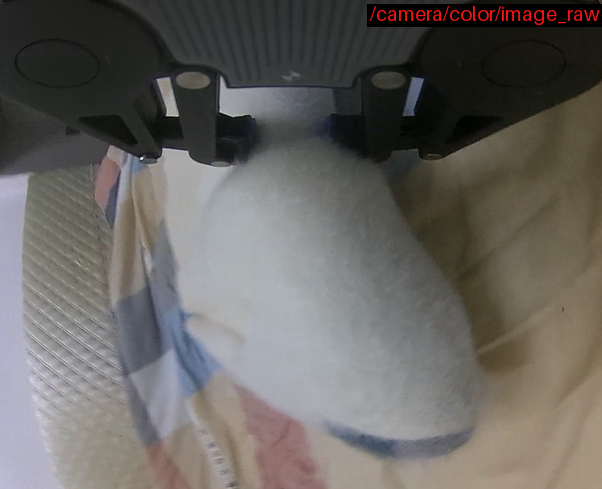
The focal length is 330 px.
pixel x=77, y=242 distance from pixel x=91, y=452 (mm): 811
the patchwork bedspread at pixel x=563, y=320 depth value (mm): 116
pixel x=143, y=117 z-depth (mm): 74
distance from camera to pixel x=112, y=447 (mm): 795
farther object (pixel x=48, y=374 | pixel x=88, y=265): pixel x=88, y=265
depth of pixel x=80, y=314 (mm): 999
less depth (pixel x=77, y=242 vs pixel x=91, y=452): pixel x=91, y=452
